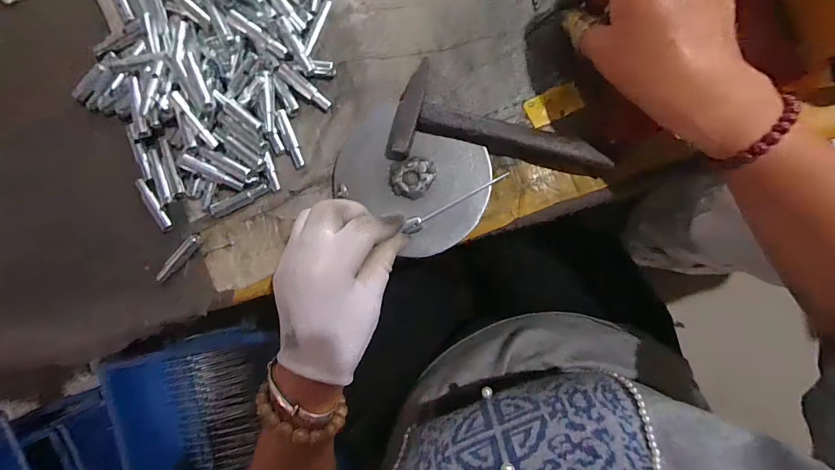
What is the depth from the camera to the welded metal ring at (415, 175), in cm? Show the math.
Edge pixels: (388, 176), (436, 176)
Real size across the view ≈ 3.9 cm
Size in the image = 436 - 388 = 48 px
Focal length ≈ 400 px
Depth = focal length · real size / size in the image = 400 · 3.9 / 48 = 32.5 cm
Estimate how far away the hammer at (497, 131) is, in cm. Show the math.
Edge pixels: (412, 73), (605, 175)
Real size across the view ≈ 17.7 cm
Size in the image = √((605 - 412)² + (175 - 73)²) = 218 px
Depth = focal length · real size / size in the image = 400 · 17.7 / 218 = 32.5 cm
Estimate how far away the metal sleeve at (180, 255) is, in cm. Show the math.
Edge pixels: (200, 235), (156, 282)
Real size across the view ≈ 5.5 cm
Size in the image = √((200 - 156)² + (282 - 235)²) = 64 px
Depth = focal length · real size / size in the image = 400 · 5.5 / 64 = 34.4 cm
